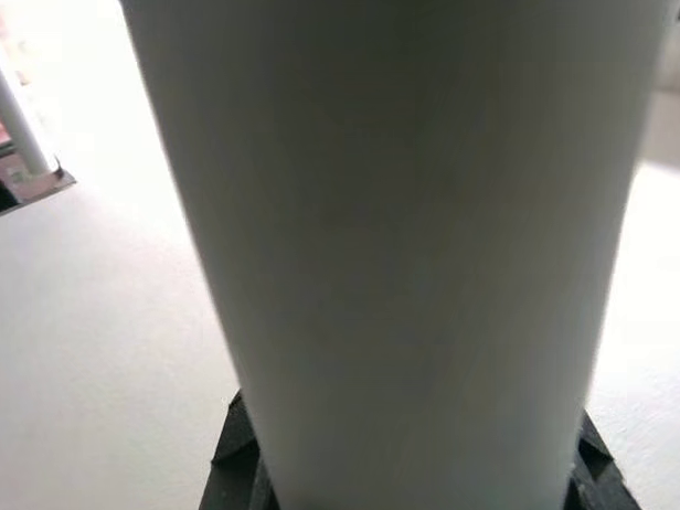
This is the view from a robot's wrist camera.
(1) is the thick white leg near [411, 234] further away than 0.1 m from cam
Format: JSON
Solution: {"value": false}
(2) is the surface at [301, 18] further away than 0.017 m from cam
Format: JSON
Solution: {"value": true}
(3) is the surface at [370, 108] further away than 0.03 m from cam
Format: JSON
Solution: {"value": true}
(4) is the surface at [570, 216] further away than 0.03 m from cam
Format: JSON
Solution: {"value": true}
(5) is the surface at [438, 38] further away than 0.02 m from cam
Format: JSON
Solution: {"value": true}
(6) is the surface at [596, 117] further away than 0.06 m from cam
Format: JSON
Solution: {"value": false}
